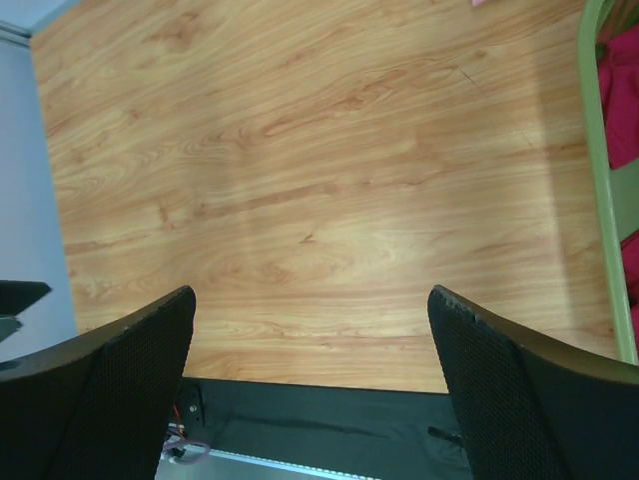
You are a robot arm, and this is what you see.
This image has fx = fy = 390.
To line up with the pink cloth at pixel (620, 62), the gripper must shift right.
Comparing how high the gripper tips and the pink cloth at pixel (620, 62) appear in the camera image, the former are lower.
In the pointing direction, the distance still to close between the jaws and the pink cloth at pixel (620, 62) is 23.4 cm.
